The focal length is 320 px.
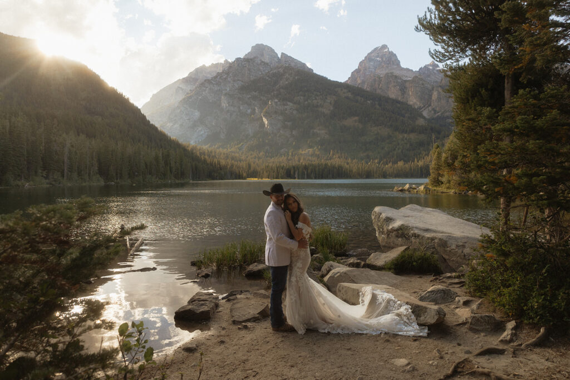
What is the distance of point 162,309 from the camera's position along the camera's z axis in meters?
9.03

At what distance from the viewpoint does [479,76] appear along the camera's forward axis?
500 inches

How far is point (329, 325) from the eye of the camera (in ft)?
20.8

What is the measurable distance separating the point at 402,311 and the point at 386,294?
509mm

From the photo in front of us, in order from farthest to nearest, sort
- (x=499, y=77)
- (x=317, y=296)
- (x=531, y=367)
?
1. (x=499, y=77)
2. (x=317, y=296)
3. (x=531, y=367)

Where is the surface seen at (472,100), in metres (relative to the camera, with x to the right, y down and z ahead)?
(7.69, -3.64, 13.00)

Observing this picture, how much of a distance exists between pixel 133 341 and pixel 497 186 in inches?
315

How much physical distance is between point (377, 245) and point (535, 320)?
44.6 feet

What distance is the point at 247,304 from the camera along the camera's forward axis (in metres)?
8.54

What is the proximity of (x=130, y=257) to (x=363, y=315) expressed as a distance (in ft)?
43.2

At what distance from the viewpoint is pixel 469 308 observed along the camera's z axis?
21.8ft

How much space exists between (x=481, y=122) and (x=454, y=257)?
6.22 m

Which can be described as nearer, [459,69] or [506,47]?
[506,47]

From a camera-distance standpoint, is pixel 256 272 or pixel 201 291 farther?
pixel 256 272

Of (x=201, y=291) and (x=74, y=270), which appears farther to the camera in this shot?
(x=201, y=291)

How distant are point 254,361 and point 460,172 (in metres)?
8.63

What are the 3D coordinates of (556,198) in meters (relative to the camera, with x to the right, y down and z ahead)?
(4.27, 0.14, 5.00)

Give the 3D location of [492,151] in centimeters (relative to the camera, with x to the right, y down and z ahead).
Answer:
(401, -75, 615)

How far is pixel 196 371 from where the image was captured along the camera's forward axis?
5188 mm

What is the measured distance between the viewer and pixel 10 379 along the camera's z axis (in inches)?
98.7

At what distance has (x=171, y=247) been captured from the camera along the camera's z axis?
18281 millimetres

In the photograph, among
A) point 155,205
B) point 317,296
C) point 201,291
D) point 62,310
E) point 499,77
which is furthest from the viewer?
point 155,205

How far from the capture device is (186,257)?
16156 mm
